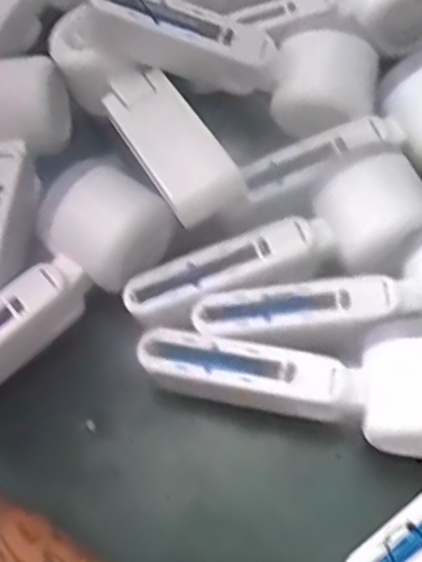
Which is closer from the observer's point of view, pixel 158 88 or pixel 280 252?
pixel 280 252

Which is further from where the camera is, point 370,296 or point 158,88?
point 158,88

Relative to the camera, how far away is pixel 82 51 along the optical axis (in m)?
0.432

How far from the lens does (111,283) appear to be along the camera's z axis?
39.9 cm

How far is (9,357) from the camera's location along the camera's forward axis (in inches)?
15.47

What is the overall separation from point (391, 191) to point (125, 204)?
14.0cm

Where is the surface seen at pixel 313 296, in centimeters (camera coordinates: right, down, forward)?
(5.2, 0.8, 37.0)

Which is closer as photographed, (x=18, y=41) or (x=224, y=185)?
(x=224, y=185)

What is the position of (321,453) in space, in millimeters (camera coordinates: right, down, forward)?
(56, 87, 376)

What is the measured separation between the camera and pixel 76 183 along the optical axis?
38.9 centimetres

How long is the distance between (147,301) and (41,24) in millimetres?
224

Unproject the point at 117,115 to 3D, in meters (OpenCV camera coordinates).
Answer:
(-0.053, -0.095, 0.421)

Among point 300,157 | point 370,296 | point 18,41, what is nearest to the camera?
point 370,296

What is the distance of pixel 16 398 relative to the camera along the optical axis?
0.405 metres

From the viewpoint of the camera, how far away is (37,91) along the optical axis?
1.443ft

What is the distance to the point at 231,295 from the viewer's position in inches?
14.80

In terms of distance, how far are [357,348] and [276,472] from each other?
2.98 inches

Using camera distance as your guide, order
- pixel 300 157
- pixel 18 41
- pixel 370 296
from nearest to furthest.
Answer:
pixel 370 296, pixel 300 157, pixel 18 41

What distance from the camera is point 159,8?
0.387 m

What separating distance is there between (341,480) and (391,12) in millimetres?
265

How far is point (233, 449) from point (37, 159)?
20.6cm

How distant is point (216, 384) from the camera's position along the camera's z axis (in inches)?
14.22

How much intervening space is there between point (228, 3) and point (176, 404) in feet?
0.840
